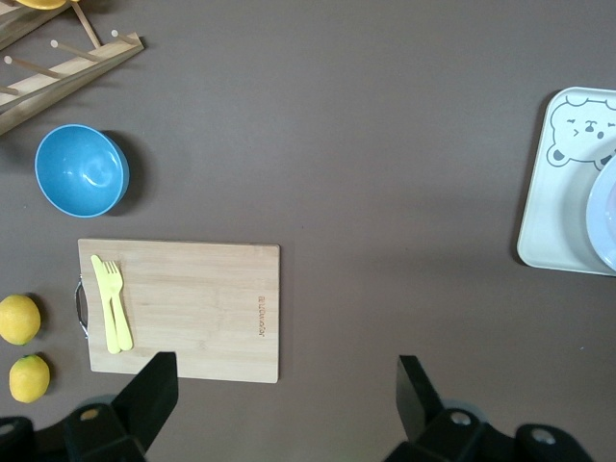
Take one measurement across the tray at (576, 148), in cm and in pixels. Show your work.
Real size ≈ 27.1 cm
Opposite edges: (566, 89), (566, 269)
Apparent size = 269 - 89 = 180 px
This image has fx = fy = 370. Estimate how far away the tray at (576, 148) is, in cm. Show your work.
Distance = focal length · real size / apparent size = 370 · 27.1 / 180 = 55.7 cm
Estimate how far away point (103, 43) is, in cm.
55.5
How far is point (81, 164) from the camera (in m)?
0.573
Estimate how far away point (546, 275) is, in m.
0.589
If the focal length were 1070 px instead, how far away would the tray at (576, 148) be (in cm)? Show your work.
Distance = focal length · real size / apparent size = 1070 · 27.1 / 180 = 161.1 cm
